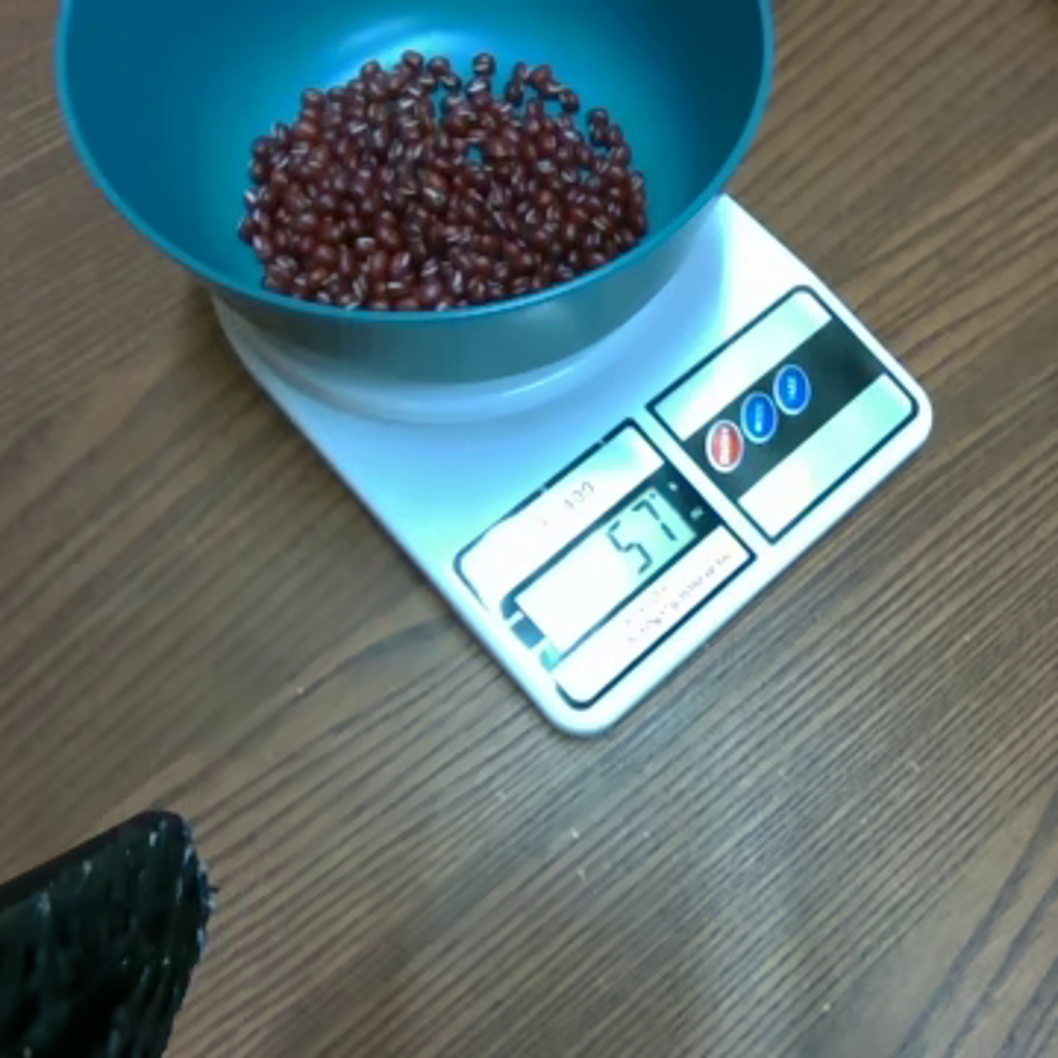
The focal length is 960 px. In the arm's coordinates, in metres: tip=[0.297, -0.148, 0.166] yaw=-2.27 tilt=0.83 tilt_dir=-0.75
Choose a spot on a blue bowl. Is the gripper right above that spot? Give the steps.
Blue bowl: at (186, 72)
Spot straight below the gripper: (631, 893)
Error right in the image ≈ -0.128 m
Error up in the image ≈ 0.206 m
Image right, in the arm's axes = (cos(yaw), sin(yaw)) = (cos(-2.27), sin(-2.27)) = (-0.644, -0.765)
Image up, in the arm's axes = (-sin(yaw), cos(yaw)) = (0.765, -0.644)
Move = error right × image right + error up × image up = -0.128 × (-0.644, -0.765) + 0.206 × (0.765, -0.644) = (0.240, -0.035) m
Target = tip + move = (0.297, -0.148) + (0.240, -0.035) = (0.537, -0.183) m
Length of the move = √(0.240² + (-0.035)²) = 0.243 m
Lined up (within 0.02 m)? 0.243 ≥ 0.02, so no
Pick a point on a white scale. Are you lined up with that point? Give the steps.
White scale: at (603, 489)
Spot straight below the gripper: (631, 893)
Error right in the image ≈ -0.011 m
Error up in the image ≈ 0.108 m
Image right, in the arm's axes = (cos(yaw), sin(yaw)) = (cos(-2.27), sin(-2.27)) = (-0.644, -0.765)
Image up, in the arm's axes = (-sin(yaw), cos(yaw)) = (0.765, -0.644)
Move = error right × image right + error up × image up = -0.011 × (-0.644, -0.765) + 0.108 × (0.765, -0.644) = (0.090, -0.061) m
Target = tip + move = (0.297, -0.148) + (0.090, -0.061) = (0.387, -0.209) m
Length of the move = √(0.090² + (-0.061)²) = 0.109 m
Lined up (within 0.02 m)? 0.109 ≥ 0.02, so no
